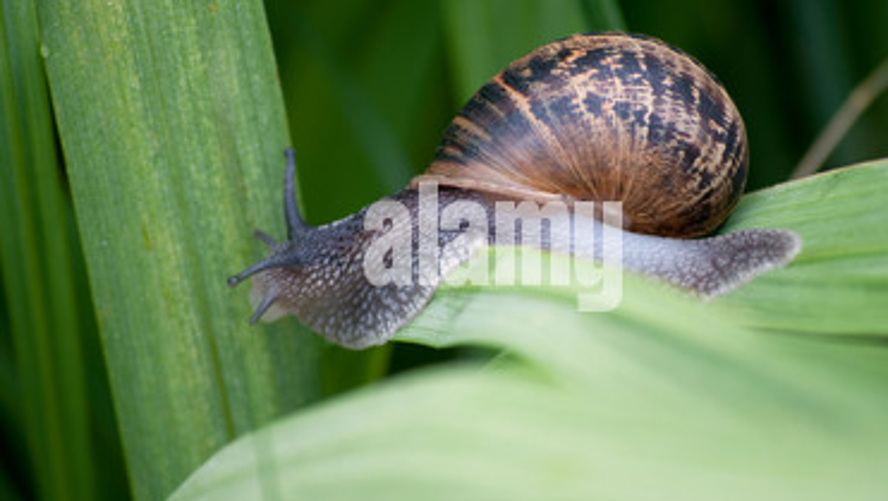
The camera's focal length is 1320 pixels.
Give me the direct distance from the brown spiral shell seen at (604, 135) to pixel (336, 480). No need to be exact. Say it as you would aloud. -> Six centimetres.
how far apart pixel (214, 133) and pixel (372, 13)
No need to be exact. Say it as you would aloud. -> Four centimetres.
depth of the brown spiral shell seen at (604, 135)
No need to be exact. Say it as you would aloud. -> Thirteen centimetres.
